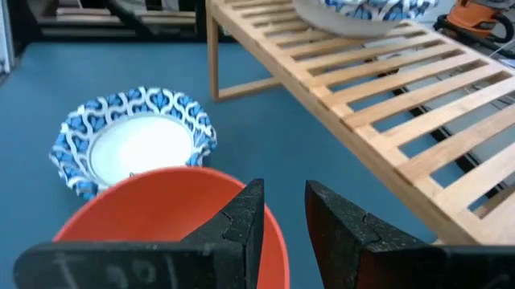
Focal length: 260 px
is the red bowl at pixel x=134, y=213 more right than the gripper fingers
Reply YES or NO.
NO
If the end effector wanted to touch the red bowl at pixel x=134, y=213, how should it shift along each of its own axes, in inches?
Left: 4.5 in, down: 2.9 in, forward: 3.5 in
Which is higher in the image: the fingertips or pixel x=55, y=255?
The fingertips
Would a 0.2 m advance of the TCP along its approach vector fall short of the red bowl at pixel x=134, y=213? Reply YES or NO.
NO
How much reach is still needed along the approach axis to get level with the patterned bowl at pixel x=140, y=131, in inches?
9.8 in
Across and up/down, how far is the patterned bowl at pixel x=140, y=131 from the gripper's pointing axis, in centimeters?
Left: 17.4 cm, down: 5.1 cm
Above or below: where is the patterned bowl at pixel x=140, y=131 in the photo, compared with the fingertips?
Above
